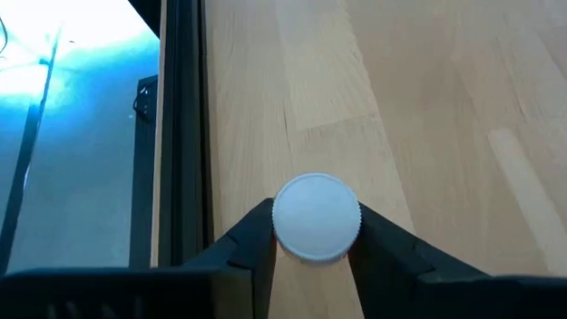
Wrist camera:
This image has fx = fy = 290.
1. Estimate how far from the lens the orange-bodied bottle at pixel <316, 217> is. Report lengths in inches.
3.3
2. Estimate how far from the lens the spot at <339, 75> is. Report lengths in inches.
6.9
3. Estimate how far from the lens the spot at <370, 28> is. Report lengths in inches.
7.2
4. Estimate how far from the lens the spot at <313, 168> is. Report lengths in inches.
6.1
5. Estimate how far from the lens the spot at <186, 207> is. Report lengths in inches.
5.7
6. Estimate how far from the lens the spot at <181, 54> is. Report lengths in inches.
7.3
